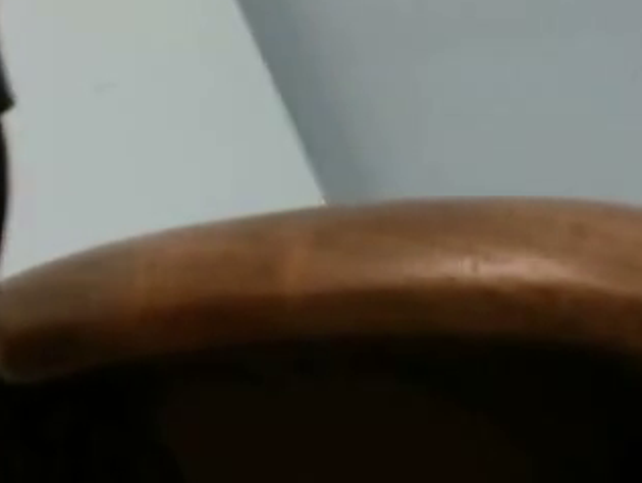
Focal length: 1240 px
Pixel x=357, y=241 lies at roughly 11.4 centimetres from the camera.
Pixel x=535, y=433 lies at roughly 12.8 centimetres from the camera.
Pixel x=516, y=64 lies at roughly 57.6 centimetres from the camera.
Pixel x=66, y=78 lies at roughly 46.6 centimetres from the camera.
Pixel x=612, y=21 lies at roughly 54.1 centimetres from the camera.
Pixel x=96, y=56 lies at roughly 48.2 centimetres from the camera.
